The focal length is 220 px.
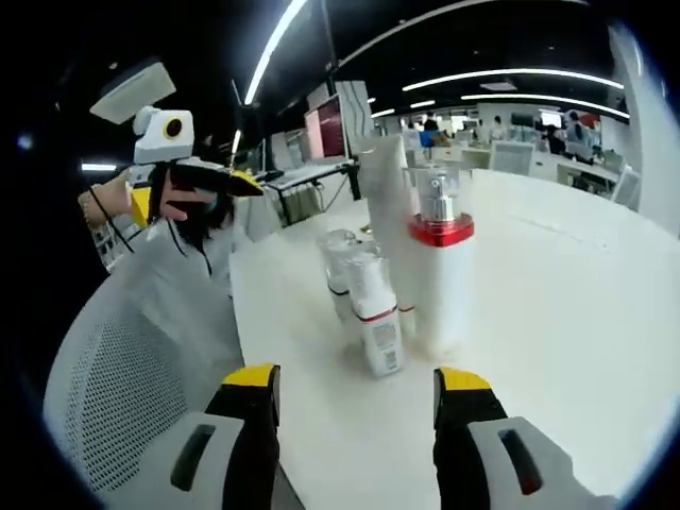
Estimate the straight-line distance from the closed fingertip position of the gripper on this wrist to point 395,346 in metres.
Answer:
0.04

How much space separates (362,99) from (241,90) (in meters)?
2.60

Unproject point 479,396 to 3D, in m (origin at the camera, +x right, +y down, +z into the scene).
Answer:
(0.052, 0.055, 0.071)

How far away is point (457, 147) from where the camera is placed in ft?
7.47

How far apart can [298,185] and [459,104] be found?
5.76 metres

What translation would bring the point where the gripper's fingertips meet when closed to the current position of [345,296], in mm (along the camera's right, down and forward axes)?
(-18, -32, 40)

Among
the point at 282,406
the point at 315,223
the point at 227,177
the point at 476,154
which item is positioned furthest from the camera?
the point at 476,154

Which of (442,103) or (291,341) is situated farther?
(442,103)

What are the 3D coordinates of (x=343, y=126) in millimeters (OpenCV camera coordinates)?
(-34, -443, 616)

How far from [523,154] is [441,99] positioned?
14.202ft

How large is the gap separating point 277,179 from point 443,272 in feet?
2.74

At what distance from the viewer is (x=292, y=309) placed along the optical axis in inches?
11.72

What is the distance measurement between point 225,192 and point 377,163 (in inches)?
7.38

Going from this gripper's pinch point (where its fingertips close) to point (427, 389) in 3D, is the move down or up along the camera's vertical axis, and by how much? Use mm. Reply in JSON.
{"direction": "down", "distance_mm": 51}

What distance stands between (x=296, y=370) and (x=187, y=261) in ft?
0.89

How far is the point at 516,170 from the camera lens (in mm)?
1346

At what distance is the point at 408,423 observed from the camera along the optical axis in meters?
0.14

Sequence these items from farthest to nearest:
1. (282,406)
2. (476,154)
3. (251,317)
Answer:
(476,154), (251,317), (282,406)

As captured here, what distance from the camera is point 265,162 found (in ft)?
4.40

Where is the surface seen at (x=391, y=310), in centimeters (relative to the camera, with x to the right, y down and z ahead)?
(2.4, 2.9, 14.3)

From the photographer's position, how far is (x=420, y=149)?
2.67 metres

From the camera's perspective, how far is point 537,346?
0.16 meters

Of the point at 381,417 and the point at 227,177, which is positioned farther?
the point at 227,177

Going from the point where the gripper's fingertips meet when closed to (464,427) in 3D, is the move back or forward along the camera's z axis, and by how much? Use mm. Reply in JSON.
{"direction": "back", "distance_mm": 73}

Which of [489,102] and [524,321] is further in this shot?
[489,102]

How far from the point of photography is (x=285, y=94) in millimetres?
697

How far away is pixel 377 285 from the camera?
134 millimetres
